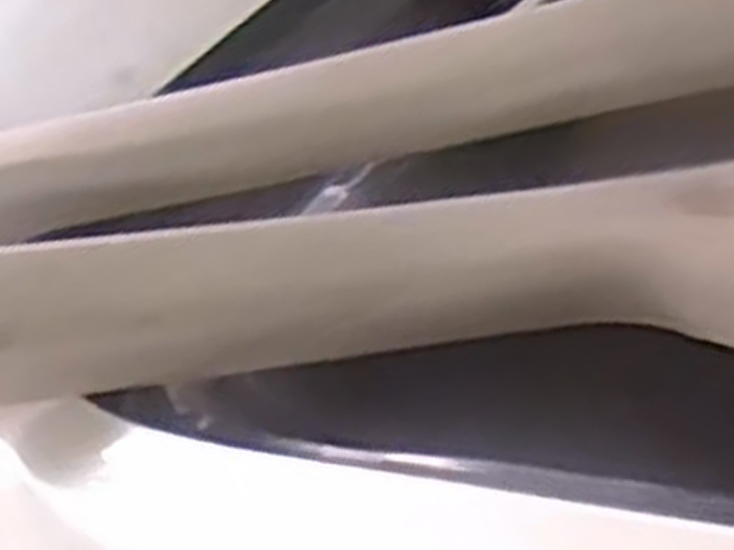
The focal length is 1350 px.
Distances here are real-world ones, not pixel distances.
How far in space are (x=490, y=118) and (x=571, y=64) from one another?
0.180 feet

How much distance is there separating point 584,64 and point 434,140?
0.095 metres

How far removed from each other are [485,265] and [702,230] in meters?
0.103

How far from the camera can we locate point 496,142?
793 mm

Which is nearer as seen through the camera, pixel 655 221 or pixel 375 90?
pixel 655 221

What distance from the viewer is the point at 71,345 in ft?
2.008

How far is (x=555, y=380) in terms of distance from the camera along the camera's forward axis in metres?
0.632

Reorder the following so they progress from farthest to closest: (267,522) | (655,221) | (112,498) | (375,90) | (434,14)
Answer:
(434,14) > (375,90) > (655,221) > (112,498) > (267,522)

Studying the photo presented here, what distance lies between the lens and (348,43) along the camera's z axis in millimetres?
1045

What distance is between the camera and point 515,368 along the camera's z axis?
63.6cm

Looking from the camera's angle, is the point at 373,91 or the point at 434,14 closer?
the point at 373,91

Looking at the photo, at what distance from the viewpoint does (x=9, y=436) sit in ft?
2.025

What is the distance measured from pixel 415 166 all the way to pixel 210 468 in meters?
0.291

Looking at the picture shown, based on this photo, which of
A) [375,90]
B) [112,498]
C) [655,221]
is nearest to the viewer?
[112,498]

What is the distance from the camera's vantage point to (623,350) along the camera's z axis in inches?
24.70

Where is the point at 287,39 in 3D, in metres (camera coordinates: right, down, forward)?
(-0.062, -0.184, 1.050)

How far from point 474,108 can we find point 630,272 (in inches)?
7.34

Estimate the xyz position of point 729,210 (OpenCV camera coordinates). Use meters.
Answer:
(0.172, -0.031, 0.657)

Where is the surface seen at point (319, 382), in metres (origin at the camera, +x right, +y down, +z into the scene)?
(-0.023, 0.052, 0.653)

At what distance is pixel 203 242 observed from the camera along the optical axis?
629 mm

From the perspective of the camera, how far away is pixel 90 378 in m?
0.616

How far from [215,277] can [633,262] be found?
0.639 feet

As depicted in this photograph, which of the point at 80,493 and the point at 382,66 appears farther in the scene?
the point at 382,66
